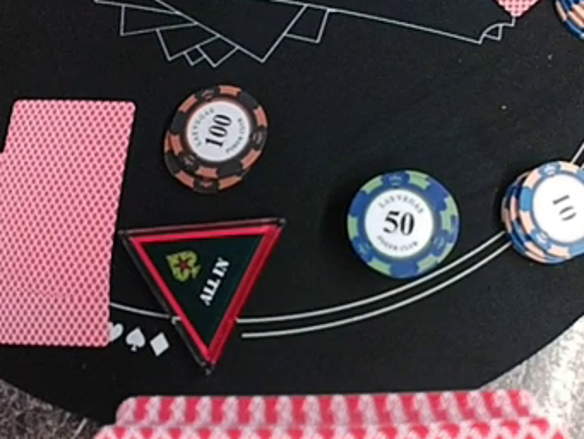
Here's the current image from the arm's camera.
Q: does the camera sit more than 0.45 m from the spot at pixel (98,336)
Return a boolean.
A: False
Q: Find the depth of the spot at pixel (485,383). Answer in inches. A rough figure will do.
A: 9 in
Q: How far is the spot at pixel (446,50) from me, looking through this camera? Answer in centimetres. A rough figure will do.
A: 25 cm
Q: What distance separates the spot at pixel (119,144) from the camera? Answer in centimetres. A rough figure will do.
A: 25 cm
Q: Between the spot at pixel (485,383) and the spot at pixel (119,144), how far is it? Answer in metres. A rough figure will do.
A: 0.19 m
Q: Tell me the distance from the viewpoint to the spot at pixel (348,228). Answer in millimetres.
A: 223 mm
